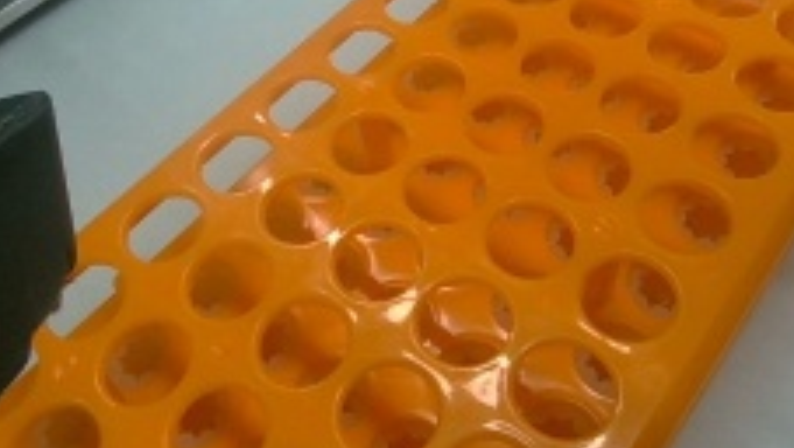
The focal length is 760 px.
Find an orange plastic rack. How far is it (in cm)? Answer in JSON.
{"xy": [435, 264], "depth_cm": 15.5}
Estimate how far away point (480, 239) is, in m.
0.157
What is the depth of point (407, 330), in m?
0.147
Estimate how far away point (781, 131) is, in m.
0.164
